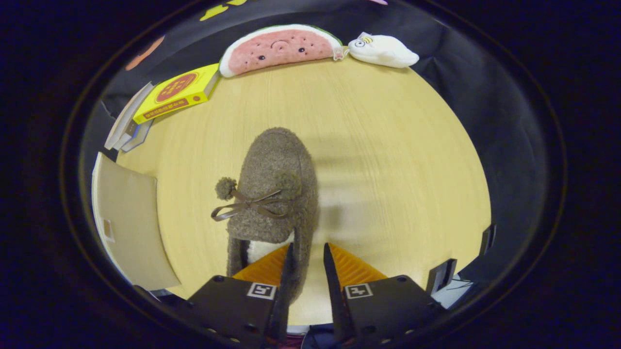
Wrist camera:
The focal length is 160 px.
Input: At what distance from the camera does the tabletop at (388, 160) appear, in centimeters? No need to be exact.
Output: Estimated at 21 cm.
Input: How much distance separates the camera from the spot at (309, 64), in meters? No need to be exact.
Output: About 0.29 m from the camera.
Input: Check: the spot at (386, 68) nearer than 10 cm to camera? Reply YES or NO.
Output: NO
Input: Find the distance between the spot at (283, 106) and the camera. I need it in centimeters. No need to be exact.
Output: That's 24 cm.
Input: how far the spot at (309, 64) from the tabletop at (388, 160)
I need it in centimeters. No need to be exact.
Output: approx 33 cm
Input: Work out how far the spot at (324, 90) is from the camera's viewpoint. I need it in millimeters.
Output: 258 mm, roughly.
